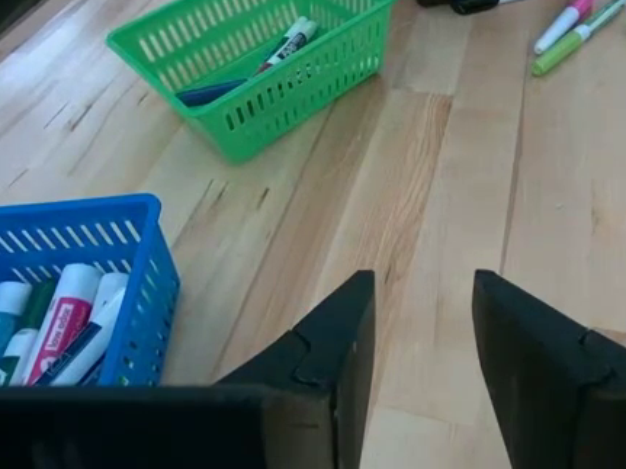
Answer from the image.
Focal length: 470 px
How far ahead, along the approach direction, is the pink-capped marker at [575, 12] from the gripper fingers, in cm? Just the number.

27.0

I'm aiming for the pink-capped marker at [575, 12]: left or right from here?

right

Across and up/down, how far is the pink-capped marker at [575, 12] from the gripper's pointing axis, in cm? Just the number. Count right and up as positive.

[12.7, 7.6]

